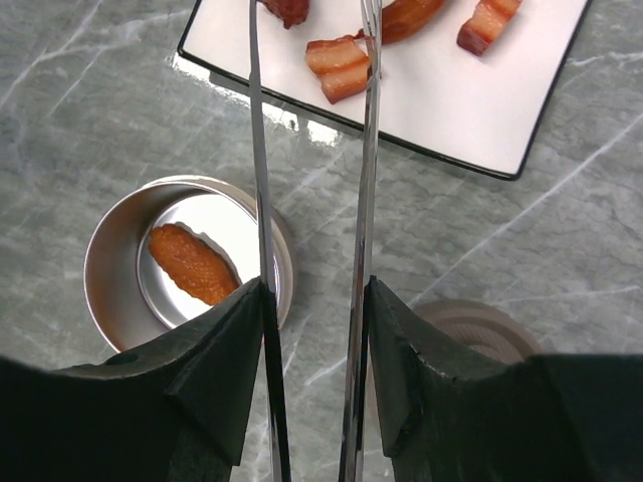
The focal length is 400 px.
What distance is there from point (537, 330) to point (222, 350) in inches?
9.12

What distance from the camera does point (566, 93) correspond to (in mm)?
242

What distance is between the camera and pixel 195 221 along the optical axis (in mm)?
258

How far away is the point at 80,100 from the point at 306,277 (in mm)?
192

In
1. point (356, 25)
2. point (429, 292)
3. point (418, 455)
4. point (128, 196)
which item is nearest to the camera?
point (418, 455)

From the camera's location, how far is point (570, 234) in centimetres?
25.0

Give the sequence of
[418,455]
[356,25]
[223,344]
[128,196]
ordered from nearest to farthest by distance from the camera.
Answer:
[418,455], [223,344], [128,196], [356,25]

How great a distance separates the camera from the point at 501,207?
25.1 cm

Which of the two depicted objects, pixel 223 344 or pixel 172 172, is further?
pixel 172 172

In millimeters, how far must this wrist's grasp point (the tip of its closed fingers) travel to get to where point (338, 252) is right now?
112

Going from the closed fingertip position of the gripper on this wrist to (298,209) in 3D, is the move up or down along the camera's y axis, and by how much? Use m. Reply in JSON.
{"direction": "up", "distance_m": 0.038}

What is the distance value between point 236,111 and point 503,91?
0.164m

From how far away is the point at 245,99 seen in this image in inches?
10.02

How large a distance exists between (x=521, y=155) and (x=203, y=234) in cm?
20.0

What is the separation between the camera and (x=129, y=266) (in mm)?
250

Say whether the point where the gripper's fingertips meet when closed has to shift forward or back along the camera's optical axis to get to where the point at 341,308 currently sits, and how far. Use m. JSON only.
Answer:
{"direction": "forward", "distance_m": 0.114}

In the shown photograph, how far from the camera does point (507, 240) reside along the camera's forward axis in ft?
0.828

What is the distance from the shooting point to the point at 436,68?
23.5 cm

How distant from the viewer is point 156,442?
0.062m

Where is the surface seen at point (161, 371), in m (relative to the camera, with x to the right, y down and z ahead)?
(-0.028, 0.022, 0.065)

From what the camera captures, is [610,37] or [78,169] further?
[78,169]

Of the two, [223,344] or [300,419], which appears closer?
[223,344]

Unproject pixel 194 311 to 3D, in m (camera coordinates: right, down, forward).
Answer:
(-0.090, 0.049, 0.264)

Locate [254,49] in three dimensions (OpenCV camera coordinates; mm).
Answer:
(-44, -113, 234)

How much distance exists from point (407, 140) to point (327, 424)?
0.196 m

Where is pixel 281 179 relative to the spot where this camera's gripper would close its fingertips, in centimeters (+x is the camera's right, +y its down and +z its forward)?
(-2.5, -5.7, 10.9)

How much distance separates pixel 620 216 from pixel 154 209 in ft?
0.964
